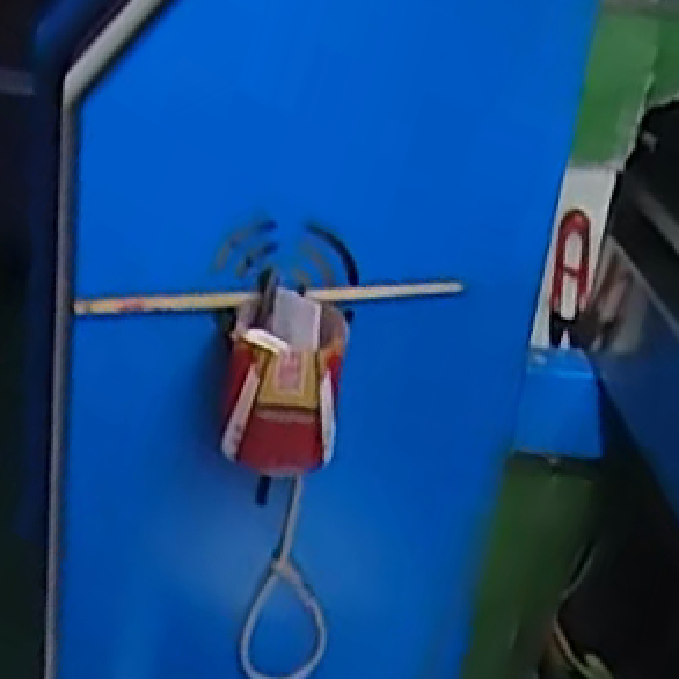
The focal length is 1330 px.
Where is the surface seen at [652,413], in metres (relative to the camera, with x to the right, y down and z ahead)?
(0.183, 0.044, 0.788)

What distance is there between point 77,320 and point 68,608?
9.35 inches

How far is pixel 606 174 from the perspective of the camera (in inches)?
31.48

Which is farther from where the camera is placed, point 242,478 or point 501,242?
point 501,242

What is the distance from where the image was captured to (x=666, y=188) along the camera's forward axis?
89.5 centimetres

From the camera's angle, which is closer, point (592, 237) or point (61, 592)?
point (592, 237)

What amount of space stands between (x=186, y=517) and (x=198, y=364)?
121 mm

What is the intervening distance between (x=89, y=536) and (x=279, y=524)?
138 millimetres

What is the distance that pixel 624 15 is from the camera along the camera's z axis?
765 millimetres

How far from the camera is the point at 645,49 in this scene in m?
0.775

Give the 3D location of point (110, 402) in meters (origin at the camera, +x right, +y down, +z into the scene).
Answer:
(-0.146, 0.040, 0.841)

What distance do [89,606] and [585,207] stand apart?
42.6cm

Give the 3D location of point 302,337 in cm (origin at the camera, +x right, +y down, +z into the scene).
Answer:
(-2.1, -0.1, 76.3)

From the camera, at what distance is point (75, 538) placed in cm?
89.6

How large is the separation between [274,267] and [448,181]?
0.243m

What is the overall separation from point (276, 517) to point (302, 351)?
0.540ft

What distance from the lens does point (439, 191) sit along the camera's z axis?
995 mm

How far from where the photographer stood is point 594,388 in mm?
825

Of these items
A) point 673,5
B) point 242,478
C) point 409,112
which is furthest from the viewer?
point 409,112

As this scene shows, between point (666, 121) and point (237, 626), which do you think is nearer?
point (237, 626)

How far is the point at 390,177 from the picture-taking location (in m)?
1.034

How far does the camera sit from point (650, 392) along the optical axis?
0.797 meters

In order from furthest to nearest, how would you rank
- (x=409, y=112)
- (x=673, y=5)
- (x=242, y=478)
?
(x=409, y=112), (x=242, y=478), (x=673, y=5)
